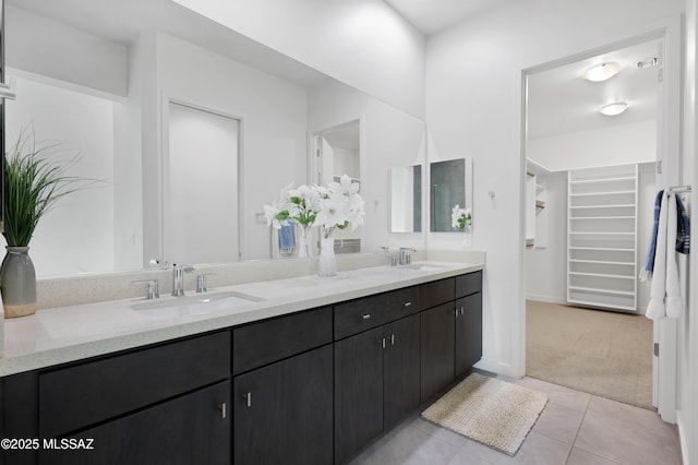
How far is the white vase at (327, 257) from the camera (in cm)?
202.3
